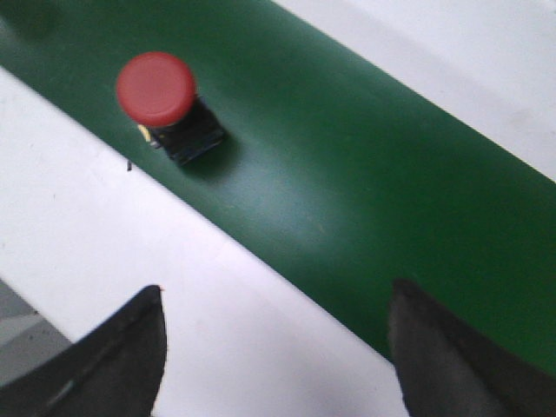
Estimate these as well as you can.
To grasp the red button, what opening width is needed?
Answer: 36 millimeters
